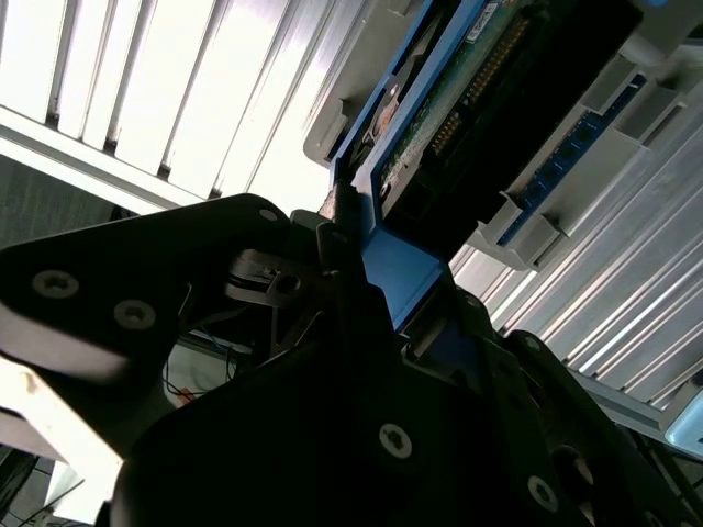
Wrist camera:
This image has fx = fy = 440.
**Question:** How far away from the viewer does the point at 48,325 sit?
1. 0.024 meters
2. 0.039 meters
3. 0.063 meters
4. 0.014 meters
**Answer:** 3

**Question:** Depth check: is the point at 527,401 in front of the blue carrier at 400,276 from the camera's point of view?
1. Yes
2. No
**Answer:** 1

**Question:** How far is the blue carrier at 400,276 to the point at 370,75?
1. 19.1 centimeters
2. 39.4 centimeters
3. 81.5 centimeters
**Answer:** 1

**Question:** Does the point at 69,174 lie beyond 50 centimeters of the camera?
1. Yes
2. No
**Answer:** 2

